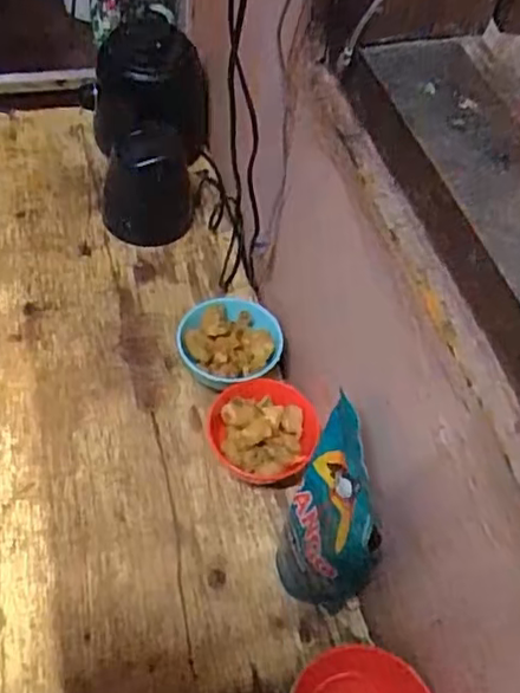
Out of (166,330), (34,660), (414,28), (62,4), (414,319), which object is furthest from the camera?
(62,4)

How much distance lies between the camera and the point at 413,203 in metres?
0.481

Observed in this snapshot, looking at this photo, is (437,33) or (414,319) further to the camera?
(437,33)

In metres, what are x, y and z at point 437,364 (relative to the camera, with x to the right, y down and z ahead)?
(0.112, 0.012, 0.445)

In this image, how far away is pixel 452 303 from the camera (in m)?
0.450

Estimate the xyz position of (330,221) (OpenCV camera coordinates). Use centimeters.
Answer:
(7.1, -12.6, 71.0)

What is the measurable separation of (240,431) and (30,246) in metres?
0.377

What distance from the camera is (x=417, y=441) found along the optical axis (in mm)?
505

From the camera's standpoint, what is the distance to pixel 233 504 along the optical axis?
0.696m

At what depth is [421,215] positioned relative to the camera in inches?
18.73

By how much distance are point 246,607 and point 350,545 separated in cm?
16.7

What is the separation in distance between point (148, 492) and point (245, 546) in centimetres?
10.9

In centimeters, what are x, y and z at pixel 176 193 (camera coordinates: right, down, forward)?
(-11.4, -20.8, 94.6)

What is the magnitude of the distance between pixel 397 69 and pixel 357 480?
32.7 centimetres

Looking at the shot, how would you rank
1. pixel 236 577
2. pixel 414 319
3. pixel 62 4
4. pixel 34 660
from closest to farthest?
1. pixel 414 319
2. pixel 34 660
3. pixel 236 577
4. pixel 62 4

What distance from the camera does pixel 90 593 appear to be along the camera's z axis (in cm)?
63.3

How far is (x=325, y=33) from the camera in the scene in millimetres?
589

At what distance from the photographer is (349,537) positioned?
1.730 ft

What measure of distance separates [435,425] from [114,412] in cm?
39.0

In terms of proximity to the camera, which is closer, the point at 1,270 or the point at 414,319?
the point at 414,319

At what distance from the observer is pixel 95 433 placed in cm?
72.4

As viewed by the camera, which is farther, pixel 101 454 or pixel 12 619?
pixel 101 454

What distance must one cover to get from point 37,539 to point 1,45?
79.8 centimetres
